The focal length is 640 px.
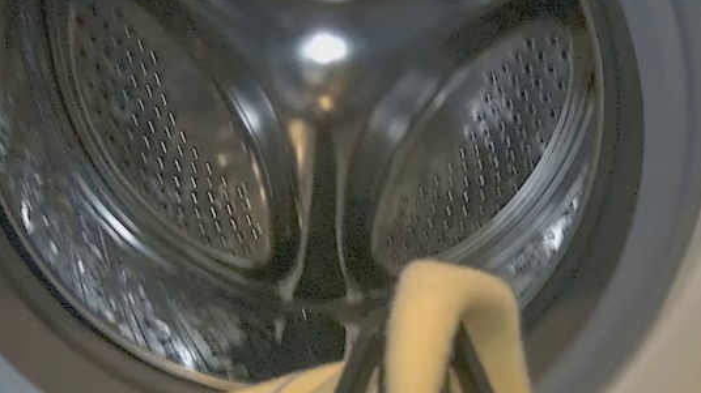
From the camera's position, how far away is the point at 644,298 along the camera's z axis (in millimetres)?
239

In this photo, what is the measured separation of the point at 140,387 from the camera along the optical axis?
0.326m

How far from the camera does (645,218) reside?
0.226 metres

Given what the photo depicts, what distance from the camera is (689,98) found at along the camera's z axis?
0.682 ft

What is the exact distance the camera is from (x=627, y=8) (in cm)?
20.0

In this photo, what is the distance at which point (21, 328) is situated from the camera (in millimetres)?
290
